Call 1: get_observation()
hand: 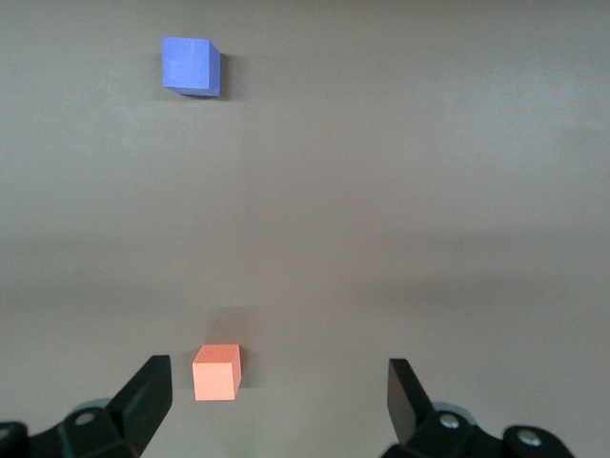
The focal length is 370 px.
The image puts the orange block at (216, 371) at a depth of 22 inches.
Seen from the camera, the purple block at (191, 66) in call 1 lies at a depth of 18 inches.
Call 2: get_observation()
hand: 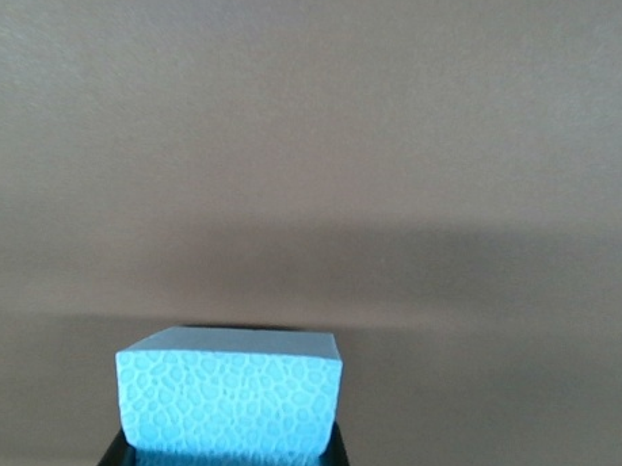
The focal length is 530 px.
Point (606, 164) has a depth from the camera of 8 inches.
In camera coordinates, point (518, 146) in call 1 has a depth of 22 inches.
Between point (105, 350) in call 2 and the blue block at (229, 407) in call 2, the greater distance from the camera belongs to point (105, 350) in call 2.
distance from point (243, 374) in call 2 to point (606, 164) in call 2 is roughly 6 inches
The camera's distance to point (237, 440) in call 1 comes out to 25 inches.
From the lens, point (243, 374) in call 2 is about 5 inches away.
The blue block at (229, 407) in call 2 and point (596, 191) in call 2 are 6 inches apart.
